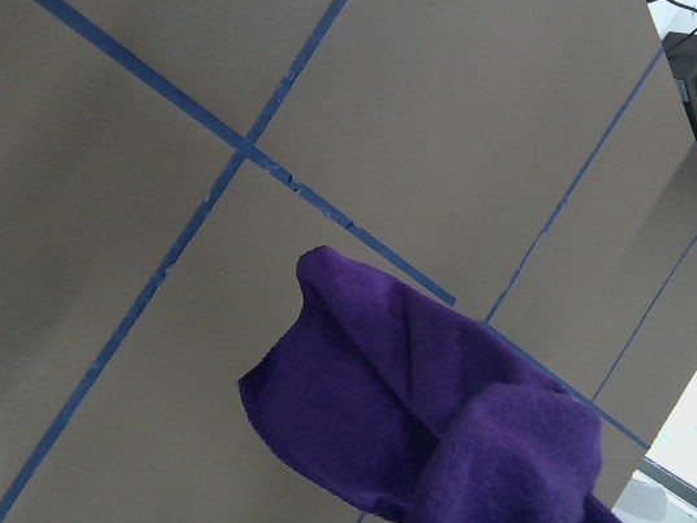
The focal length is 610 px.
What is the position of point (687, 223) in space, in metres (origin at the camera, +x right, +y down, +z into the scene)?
(0.550, -0.061, 0.978)

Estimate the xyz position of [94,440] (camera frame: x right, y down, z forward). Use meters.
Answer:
(-0.186, 0.131, 0.449)

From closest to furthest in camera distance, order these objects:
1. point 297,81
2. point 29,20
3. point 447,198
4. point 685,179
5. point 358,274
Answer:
point 358,274 < point 29,20 < point 297,81 < point 447,198 < point 685,179

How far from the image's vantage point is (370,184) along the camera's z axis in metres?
0.522

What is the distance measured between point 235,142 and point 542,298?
49.6 centimetres

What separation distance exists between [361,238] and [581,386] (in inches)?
23.12

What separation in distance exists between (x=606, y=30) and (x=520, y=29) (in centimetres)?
14.7

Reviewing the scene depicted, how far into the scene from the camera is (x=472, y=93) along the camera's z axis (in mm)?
557

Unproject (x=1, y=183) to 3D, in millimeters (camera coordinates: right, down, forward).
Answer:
(-199, -45, 348)

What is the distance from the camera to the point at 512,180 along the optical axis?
645 mm

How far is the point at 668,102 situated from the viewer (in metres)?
0.792

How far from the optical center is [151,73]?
14.76 inches

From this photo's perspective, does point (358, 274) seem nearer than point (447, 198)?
Yes

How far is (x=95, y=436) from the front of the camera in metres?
0.448

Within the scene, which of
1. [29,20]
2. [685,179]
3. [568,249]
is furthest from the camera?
[685,179]

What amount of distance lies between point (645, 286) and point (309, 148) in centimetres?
72.1

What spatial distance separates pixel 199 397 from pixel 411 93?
12.08 inches

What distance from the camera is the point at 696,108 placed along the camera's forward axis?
3.031 feet

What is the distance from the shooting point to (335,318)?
0.284 metres

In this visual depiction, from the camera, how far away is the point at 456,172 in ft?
1.919

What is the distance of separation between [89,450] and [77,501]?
0.145 feet

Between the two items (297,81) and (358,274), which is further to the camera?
(297,81)

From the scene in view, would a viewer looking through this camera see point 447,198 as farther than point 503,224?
No
